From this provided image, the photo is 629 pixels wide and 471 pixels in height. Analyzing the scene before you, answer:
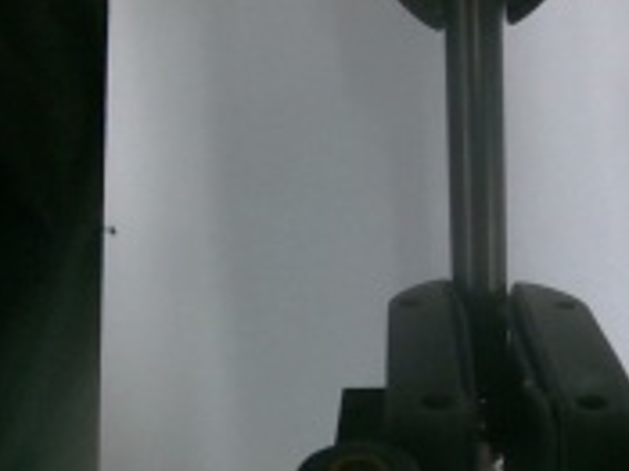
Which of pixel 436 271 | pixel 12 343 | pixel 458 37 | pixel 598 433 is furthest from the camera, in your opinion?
pixel 12 343

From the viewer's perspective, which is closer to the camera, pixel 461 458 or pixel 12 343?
pixel 461 458

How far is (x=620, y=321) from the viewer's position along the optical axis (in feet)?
0.506

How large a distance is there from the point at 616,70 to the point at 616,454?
0.366 ft

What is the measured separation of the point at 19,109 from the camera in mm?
269

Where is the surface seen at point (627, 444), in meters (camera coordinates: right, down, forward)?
(0.029, 0.019, 0.068)

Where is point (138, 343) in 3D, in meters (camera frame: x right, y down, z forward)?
(-0.039, 0.025, 0.182)

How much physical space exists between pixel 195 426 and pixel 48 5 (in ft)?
0.555

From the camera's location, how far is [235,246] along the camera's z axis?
0.584 ft

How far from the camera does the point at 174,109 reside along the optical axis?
0.185m

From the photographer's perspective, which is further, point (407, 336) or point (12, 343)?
point (12, 343)

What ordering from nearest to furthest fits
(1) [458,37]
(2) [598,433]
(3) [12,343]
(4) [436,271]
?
1. (2) [598,433]
2. (1) [458,37]
3. (4) [436,271]
4. (3) [12,343]

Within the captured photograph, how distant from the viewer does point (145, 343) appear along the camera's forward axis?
0.182 meters

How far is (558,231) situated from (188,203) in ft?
0.269

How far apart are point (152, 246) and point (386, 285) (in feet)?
0.179

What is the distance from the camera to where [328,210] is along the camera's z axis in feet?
0.567

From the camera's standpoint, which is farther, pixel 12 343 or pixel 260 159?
pixel 12 343

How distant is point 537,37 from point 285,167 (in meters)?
0.061

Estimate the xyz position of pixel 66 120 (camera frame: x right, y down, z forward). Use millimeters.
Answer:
(-80, -37, 271)

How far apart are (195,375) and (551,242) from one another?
8.4 centimetres

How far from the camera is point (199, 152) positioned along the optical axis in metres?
0.182

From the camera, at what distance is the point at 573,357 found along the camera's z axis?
78 mm

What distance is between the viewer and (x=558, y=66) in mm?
162
